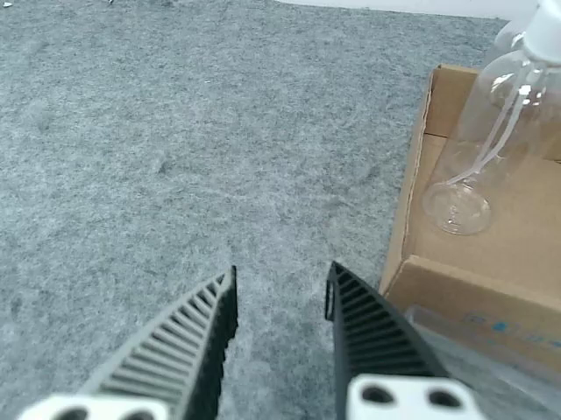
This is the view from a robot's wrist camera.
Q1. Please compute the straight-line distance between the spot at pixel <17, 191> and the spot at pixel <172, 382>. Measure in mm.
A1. 256mm.

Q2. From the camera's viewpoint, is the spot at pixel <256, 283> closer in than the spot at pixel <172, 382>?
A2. No.

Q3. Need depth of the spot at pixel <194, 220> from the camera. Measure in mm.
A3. 258mm.

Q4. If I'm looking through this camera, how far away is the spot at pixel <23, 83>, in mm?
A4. 346mm.

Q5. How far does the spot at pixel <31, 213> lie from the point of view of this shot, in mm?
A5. 264mm.

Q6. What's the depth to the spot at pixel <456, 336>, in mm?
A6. 205mm.

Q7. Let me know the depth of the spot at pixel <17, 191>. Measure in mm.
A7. 275mm.

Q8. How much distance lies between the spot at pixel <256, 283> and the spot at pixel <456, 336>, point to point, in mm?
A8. 111mm.

